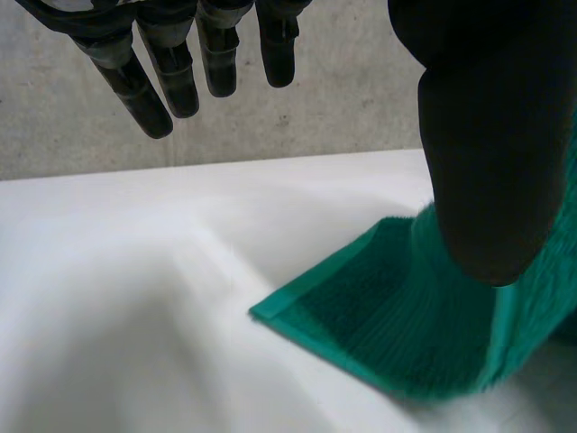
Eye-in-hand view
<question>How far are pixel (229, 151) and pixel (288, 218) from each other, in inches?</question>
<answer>11.2 inches</answer>
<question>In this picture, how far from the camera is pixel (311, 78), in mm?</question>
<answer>665 millimeters</answer>
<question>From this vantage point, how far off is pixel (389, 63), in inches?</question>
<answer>29.5 inches</answer>
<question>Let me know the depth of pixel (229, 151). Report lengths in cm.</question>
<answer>62.9 centimeters</answer>
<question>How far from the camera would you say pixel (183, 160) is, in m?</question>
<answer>0.592 meters</answer>
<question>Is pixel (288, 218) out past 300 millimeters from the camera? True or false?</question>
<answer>true</answer>
